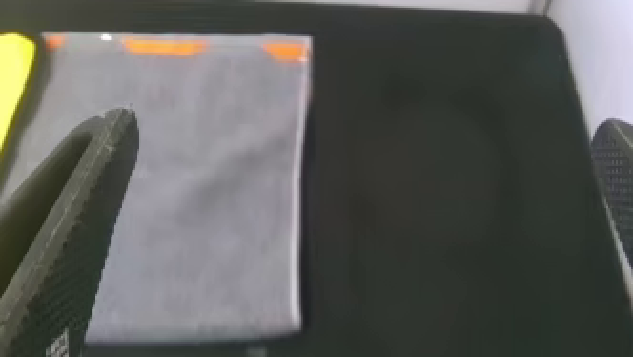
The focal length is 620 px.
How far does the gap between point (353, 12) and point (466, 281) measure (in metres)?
0.360

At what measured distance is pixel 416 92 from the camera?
0.639 meters

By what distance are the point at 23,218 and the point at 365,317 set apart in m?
0.416

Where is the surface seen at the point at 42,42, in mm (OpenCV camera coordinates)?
(-301, -149, 673)

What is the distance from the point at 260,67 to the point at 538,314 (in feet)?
1.171

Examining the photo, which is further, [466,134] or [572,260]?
[466,134]

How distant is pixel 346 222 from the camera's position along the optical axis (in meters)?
0.541

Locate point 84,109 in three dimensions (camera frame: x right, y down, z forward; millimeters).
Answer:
(-230, -68, 612)

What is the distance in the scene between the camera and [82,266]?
0.097 metres

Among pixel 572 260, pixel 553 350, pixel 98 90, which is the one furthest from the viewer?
pixel 98 90

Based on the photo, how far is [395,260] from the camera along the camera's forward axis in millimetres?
518

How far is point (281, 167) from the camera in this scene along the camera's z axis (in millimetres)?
564

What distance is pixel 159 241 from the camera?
520 millimetres

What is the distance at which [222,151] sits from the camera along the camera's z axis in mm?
572

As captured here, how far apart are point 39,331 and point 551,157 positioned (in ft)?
1.861

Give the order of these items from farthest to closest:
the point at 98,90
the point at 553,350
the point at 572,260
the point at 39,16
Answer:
the point at 39,16 → the point at 98,90 → the point at 572,260 → the point at 553,350

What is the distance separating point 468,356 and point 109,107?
0.405 meters

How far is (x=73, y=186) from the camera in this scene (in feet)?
0.319

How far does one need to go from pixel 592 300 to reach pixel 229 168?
1.059 feet

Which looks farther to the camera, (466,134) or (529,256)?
(466,134)

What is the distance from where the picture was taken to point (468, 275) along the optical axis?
50.9cm

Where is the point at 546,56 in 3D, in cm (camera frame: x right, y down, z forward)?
(25.1, -13.4, 67.3)

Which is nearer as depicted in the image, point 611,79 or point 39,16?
point 611,79
